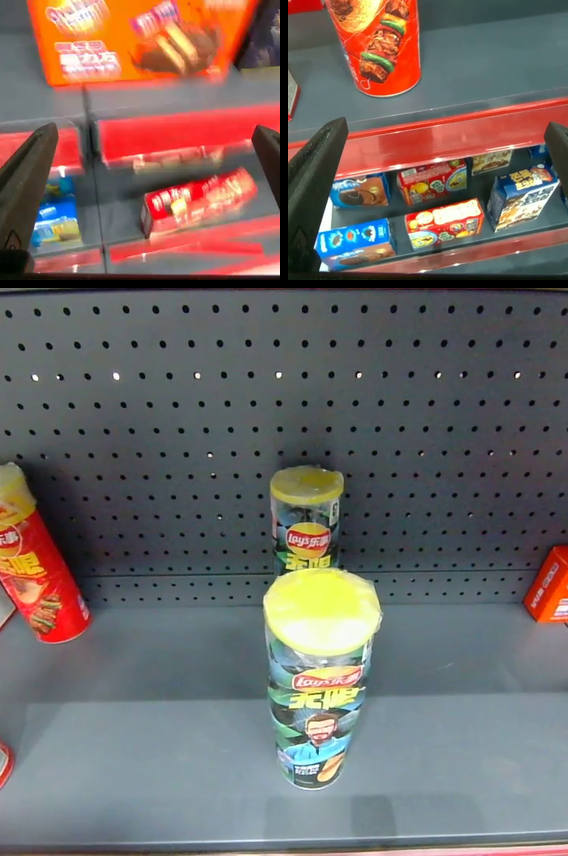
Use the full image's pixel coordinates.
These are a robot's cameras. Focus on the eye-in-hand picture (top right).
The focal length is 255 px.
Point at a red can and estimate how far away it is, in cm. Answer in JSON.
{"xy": [375, 43], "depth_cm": 19.7}
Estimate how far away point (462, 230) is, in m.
0.512
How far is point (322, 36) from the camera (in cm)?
30.3
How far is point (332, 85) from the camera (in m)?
0.249
